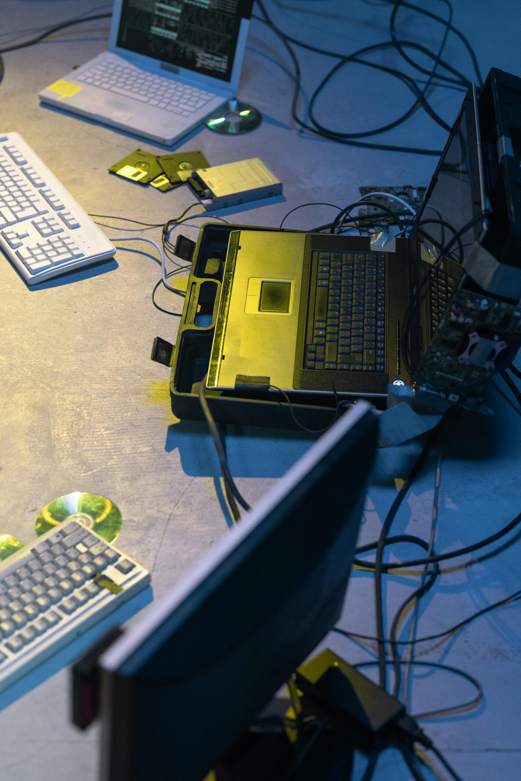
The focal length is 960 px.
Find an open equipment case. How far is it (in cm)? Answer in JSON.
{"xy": [200, 347], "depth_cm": 151.7}
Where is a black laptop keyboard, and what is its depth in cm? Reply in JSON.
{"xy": [348, 313], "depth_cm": 150.8}
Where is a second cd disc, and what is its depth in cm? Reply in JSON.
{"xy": [84, 513], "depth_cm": 133.0}
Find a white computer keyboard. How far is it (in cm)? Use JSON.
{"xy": [145, 87], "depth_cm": 199.4}
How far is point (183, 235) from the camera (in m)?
1.724
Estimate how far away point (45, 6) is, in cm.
228.4
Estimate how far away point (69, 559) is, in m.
1.242
